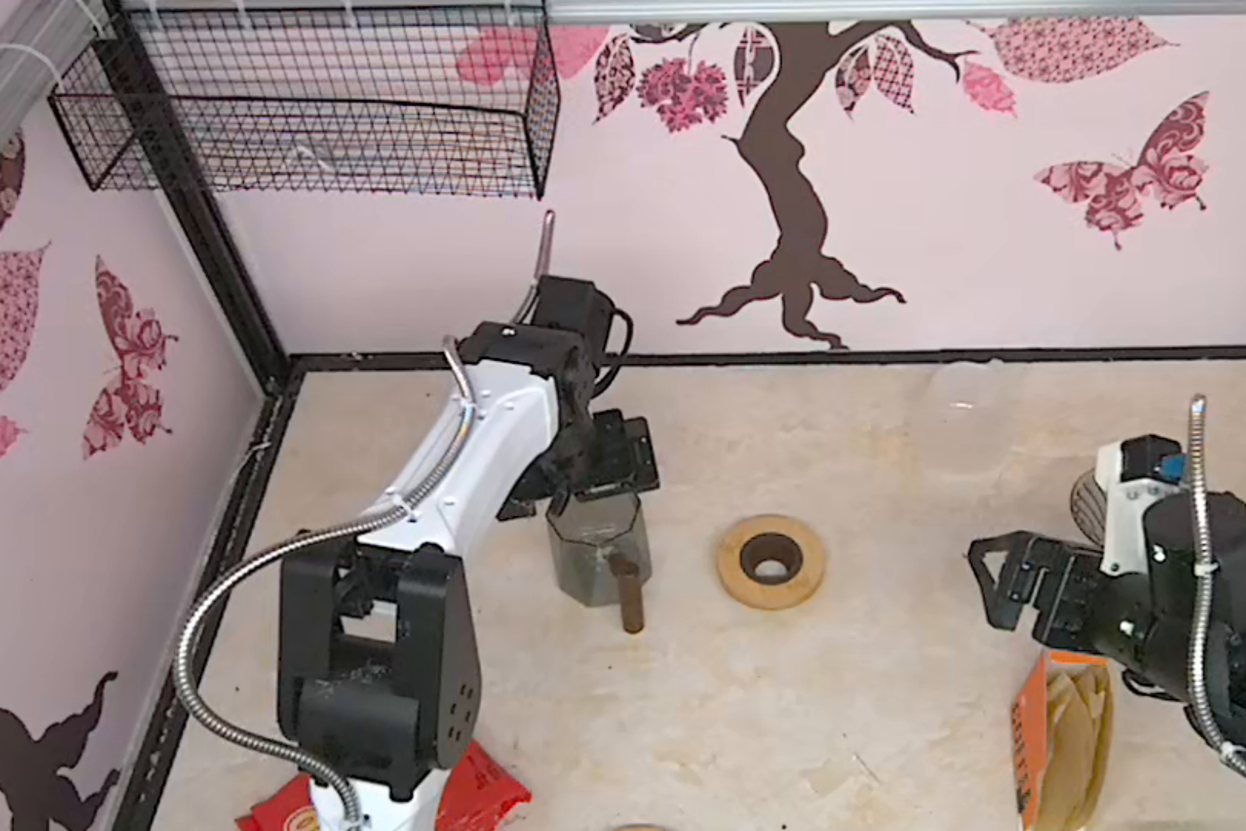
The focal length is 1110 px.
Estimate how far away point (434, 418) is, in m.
1.185
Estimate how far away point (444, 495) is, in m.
0.619
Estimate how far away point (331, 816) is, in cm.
60.2
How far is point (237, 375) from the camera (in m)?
1.214
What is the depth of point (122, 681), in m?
0.980
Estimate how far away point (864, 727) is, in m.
0.957
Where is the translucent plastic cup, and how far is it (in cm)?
(967, 413), 115.3 cm
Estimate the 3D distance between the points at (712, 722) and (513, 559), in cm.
25.0
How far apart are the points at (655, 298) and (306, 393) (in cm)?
38.9
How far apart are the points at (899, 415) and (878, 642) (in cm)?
28.0
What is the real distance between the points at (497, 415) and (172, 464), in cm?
55.6
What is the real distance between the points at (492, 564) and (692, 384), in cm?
30.4
